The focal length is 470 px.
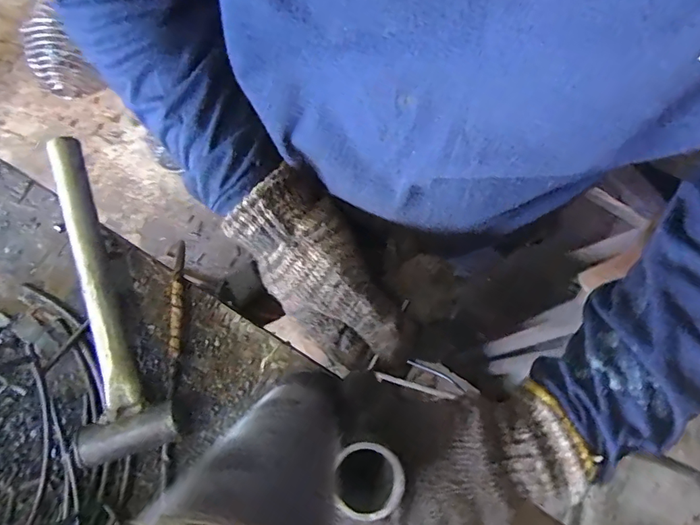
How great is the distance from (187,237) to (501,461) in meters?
1.149

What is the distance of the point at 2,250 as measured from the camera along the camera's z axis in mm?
362

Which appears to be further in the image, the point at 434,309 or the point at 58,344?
the point at 58,344

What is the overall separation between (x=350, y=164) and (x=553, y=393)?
0.610ft

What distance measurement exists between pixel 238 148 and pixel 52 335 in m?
0.209

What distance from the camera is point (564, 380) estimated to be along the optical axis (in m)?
0.288

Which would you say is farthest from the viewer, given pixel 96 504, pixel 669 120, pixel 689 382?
pixel 96 504

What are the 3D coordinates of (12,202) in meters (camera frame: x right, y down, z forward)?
(-0.273, -0.049, 0.367)

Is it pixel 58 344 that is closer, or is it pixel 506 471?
pixel 506 471

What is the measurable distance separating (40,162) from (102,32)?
1.292 m

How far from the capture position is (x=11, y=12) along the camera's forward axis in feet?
4.536

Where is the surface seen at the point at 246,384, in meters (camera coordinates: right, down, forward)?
(-0.081, 0.095, 0.361)

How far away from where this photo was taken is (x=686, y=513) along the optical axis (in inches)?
25.54

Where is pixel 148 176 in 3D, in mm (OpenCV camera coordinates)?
(-564, -240, 1281)

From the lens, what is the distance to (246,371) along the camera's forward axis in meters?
0.363

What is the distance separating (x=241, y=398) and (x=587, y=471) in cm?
23.6

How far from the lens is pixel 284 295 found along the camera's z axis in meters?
0.306

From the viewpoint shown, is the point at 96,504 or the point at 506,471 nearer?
the point at 506,471

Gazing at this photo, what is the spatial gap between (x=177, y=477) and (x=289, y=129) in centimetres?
26.4

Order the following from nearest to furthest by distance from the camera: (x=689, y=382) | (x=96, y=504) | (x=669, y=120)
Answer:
(x=669, y=120) → (x=689, y=382) → (x=96, y=504)

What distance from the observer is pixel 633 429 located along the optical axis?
26.7cm

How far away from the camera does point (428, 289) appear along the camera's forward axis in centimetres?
32.2

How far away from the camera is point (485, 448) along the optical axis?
0.887 feet
